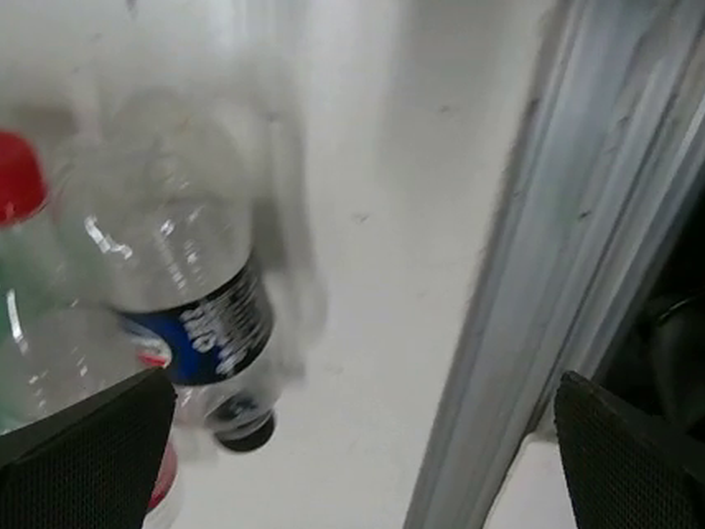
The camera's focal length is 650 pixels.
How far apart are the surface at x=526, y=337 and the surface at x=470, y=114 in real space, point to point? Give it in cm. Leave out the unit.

11.4

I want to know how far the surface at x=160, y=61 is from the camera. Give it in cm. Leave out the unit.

22.1

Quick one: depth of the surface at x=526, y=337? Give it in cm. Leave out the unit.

28.8

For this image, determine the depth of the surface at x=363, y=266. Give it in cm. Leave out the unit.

27.0

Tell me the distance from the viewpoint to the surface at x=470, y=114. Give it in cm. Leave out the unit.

22.2

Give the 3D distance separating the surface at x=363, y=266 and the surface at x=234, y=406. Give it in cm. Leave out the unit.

8.3

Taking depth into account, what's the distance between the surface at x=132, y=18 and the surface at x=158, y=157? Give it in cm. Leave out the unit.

5.0

